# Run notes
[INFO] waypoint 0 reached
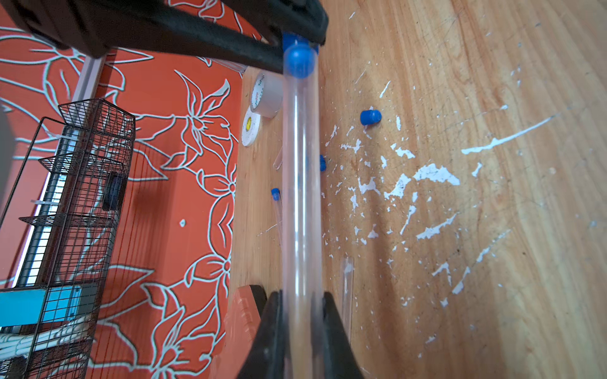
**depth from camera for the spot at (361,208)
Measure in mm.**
247 millimetres

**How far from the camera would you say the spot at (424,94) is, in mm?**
202 millimetres

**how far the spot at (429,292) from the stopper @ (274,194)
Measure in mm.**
297 millimetres

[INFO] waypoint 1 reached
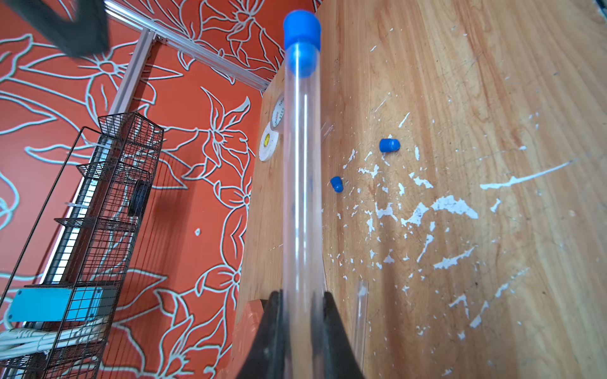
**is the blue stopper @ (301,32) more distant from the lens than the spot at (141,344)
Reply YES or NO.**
NO

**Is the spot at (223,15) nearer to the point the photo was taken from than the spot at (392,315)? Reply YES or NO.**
NO

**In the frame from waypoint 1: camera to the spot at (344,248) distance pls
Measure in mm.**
295 millimetres

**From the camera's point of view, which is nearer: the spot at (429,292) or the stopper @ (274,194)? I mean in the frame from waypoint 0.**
The spot at (429,292)

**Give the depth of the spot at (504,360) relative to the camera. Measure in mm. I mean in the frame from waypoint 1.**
146 millimetres

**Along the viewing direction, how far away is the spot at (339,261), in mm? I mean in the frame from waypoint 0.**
265 millimetres

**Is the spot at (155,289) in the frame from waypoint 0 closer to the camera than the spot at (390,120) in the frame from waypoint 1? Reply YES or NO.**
NO

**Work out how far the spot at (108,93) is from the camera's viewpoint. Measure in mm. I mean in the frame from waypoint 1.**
588 millimetres

